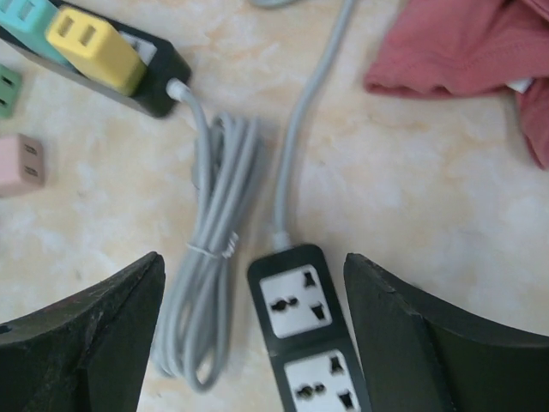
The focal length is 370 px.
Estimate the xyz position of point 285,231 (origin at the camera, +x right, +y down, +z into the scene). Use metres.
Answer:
(0.007, 0.017, 0.244)

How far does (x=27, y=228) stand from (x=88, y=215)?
0.176 feet

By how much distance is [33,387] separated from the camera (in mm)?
61

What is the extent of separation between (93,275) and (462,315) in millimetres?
258

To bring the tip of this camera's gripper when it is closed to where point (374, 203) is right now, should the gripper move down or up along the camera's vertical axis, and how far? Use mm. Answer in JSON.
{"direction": "up", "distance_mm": 23}

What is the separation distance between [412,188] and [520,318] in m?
0.10

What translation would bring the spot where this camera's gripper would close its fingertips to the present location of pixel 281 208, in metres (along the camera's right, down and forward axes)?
(0.012, -0.020, 0.106)

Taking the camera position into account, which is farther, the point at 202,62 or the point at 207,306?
the point at 202,62

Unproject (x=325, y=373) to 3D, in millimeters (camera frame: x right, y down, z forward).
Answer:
(28, 94, 207)

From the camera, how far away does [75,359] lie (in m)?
0.08

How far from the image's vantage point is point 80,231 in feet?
0.92

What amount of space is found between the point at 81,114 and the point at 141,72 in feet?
0.26

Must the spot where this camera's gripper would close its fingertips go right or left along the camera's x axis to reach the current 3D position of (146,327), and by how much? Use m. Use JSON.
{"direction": "left", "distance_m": 0.036}

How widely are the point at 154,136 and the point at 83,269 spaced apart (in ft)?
0.37

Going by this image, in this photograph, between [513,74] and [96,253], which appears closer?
[513,74]

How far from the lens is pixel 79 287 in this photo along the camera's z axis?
0.27 metres

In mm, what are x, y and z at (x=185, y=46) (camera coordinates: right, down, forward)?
(-71, -127, 295)

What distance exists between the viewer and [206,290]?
0.764ft

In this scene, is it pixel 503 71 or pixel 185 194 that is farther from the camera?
pixel 185 194

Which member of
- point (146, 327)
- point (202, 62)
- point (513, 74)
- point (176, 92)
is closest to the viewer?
point (146, 327)

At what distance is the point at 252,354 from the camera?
0.801 feet

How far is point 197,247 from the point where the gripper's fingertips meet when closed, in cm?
8.8

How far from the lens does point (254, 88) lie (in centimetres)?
27.9

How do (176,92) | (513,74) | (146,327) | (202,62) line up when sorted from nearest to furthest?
(146,327) < (513,74) < (176,92) < (202,62)

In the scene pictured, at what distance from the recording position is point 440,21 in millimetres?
230

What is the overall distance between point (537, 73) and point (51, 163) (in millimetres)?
342

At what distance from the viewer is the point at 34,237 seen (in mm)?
284
